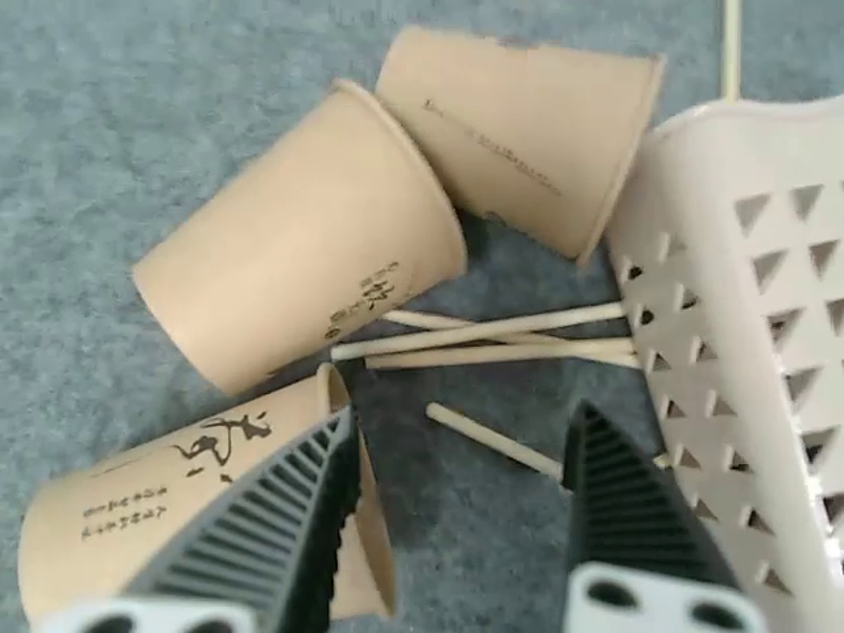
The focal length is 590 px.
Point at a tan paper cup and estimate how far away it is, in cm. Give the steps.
Position in the image: (335, 230)
Endpoints: (192, 361), (421, 156)
Size in the image = sqrt((421 - 192)^2 + (361 - 156)^2) = 307 px
True size ≈ 8.5 cm
Distance from the camera = focal length * true size / size in the image = 590 * 8.5 / 307 = 16.3 cm
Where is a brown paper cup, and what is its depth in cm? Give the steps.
Position in the image: (529, 131)
Endpoints: (382, 66), (630, 164)
Size in the image = sqrt((630 - 382)^2 + (164 - 66)^2) = 267 px
True size ≈ 8.4 cm
Distance from the camera = focal length * true size / size in the image = 590 * 8.4 / 267 = 18.6 cm
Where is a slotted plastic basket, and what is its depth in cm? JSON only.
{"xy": [725, 236], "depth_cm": 16.1}
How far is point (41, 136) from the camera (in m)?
0.224
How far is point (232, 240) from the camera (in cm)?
16.5
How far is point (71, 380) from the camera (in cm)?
20.2
